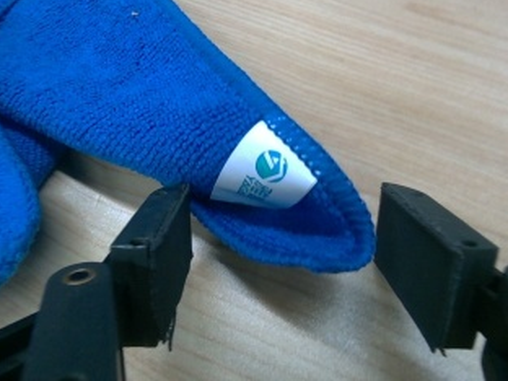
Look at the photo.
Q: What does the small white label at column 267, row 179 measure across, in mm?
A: 19mm
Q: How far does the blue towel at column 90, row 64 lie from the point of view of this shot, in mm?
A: 125mm
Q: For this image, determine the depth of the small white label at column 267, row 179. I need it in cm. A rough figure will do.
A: 9cm
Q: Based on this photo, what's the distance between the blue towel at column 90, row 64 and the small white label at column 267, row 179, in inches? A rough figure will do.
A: 3in
